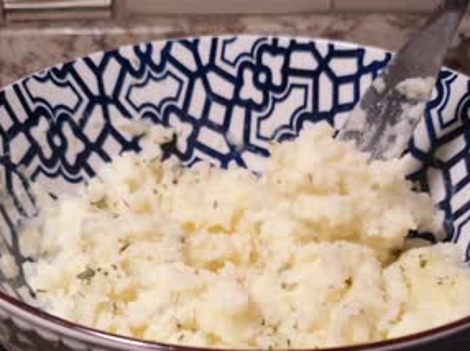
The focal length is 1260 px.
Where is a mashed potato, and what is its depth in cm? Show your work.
Pixel: (250, 253)
Endpoints: (23, 243), (460, 256)
Size in the image = √((460 − 23)² + (256 − 243)²) = 437 px
Real size ≈ 16.7 cm
Depth = focal length × real size / size in the image = 1260 × 16.7 / 437 = 48.2 cm
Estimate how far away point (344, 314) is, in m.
0.435
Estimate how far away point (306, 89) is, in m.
0.562
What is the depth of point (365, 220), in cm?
48.4
